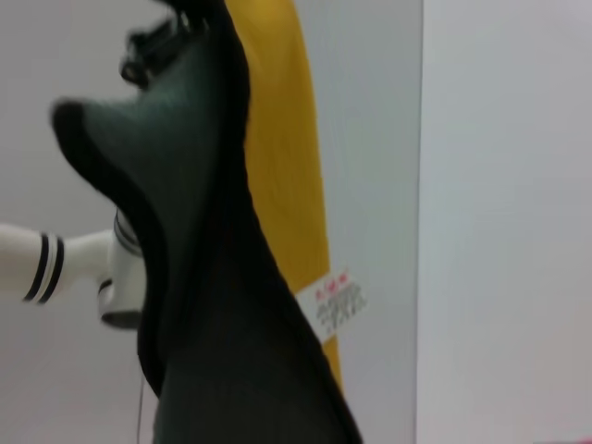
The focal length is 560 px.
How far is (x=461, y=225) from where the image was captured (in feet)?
2.636

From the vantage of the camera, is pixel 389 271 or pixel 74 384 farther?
pixel 389 271

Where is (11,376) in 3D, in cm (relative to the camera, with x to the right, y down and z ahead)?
(-35.6, 18.8, 69.1)

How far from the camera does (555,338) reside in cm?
66.0

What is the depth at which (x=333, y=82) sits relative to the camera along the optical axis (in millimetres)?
849

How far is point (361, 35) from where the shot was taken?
0.874 meters

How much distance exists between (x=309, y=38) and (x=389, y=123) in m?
0.178

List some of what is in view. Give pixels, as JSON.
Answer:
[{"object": "towel", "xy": [204, 278]}]

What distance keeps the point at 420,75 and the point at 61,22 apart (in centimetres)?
53.2

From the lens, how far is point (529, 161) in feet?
2.319

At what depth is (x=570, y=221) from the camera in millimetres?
653

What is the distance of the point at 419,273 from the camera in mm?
876

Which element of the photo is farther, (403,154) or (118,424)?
(403,154)

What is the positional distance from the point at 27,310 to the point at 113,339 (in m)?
0.110

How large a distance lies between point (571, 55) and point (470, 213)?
0.237 m

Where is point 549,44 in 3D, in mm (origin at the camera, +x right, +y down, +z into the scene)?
(300, -216, 685)

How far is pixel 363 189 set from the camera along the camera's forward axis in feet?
2.793
